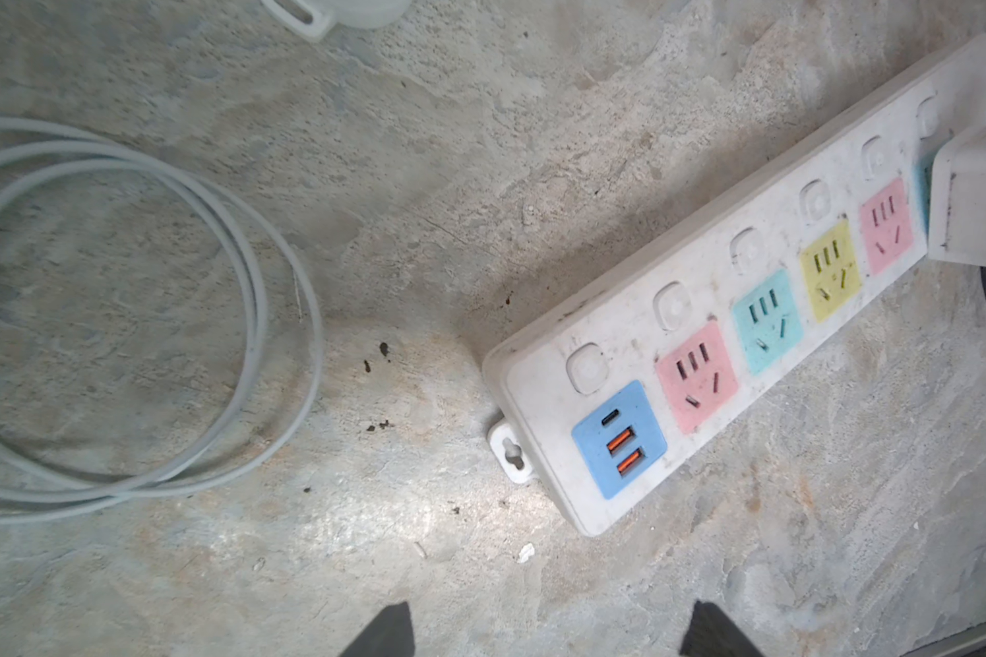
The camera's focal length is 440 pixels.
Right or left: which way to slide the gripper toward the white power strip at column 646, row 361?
The answer is right.
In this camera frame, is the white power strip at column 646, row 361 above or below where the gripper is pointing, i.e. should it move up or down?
Shift up.
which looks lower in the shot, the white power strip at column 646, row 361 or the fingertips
The fingertips are lower in the shot.
